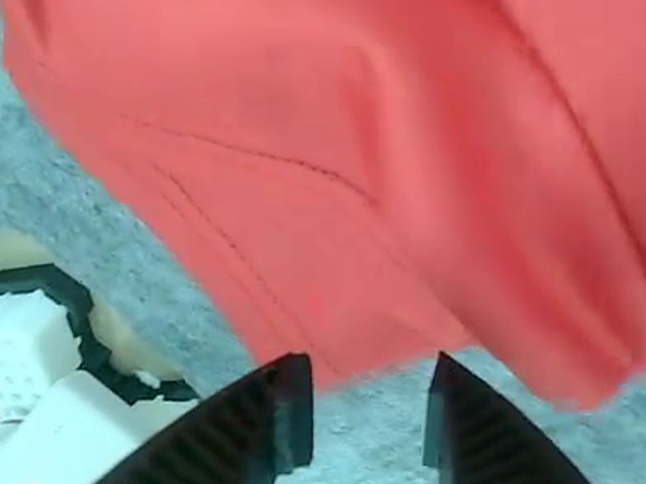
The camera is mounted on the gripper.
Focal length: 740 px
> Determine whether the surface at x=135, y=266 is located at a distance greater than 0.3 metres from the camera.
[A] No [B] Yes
[A] No
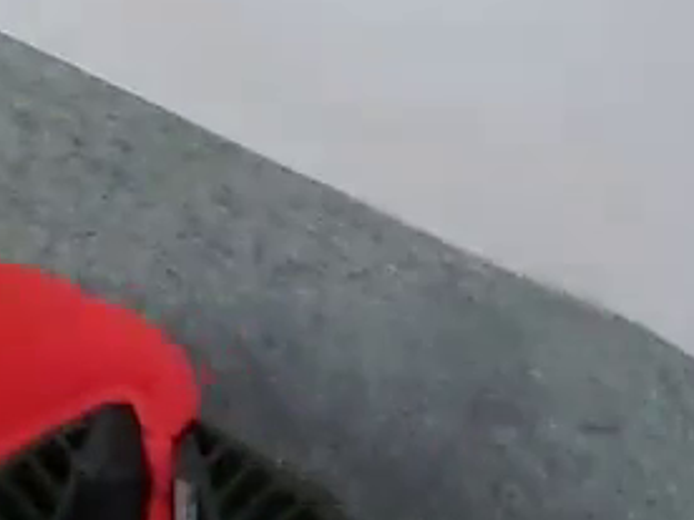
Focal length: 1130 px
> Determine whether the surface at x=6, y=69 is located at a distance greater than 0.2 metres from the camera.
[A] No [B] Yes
[B] Yes
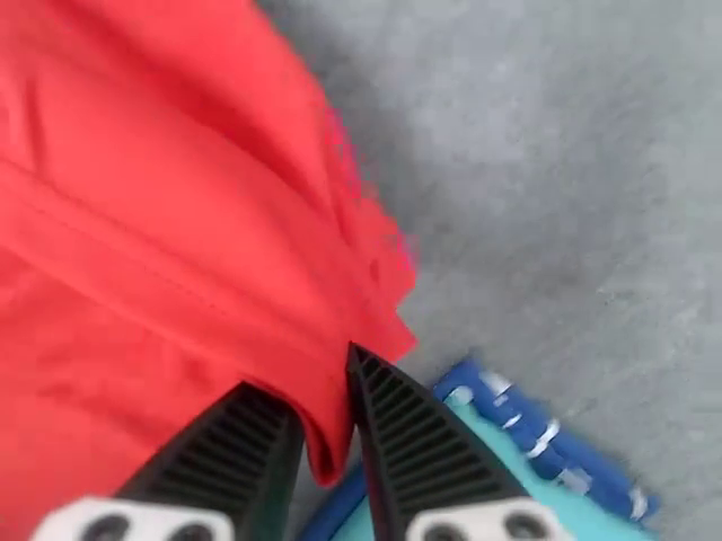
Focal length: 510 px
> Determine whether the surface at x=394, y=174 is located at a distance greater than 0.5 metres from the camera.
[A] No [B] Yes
[A] No
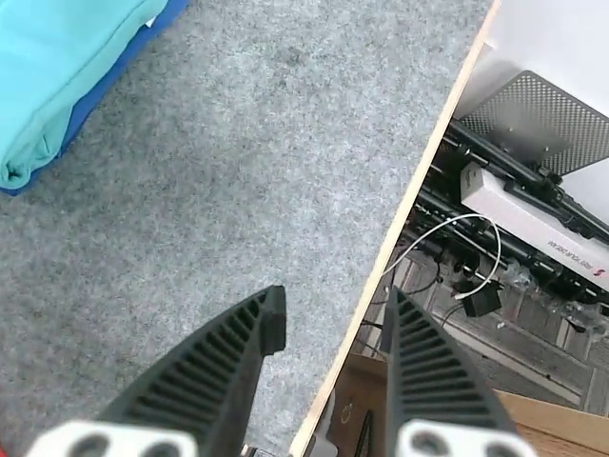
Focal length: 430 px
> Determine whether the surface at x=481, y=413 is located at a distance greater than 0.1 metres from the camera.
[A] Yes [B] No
[B] No
